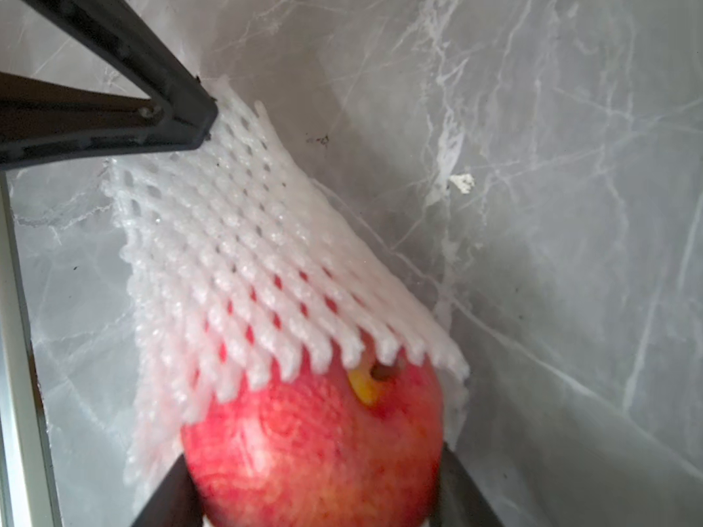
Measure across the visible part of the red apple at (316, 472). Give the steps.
Physical size ≈ 4.9 cm
Edge pixels: (199, 494), (441, 449)
Size in pixels = sqrt((441 - 199)^2 + (494 - 449)^2) = 246 px
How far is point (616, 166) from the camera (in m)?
0.127
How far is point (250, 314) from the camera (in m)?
0.097
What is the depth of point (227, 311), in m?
0.100
